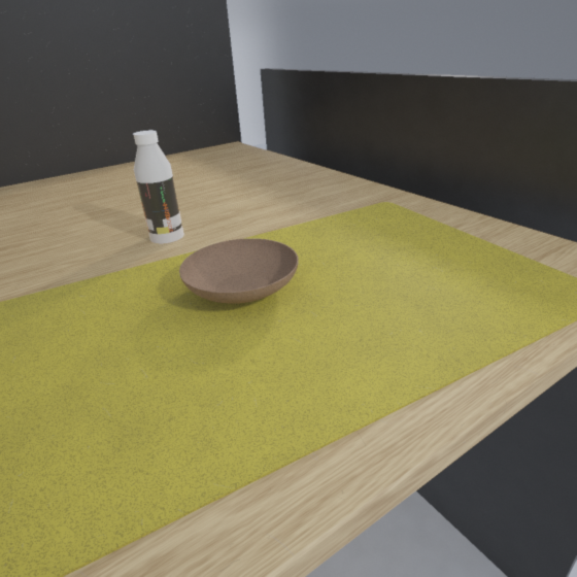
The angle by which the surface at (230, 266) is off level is 31°.
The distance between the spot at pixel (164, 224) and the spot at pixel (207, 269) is 15.1 centimeters.
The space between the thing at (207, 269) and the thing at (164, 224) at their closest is 13.0 centimeters.
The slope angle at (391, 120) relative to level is 90°.
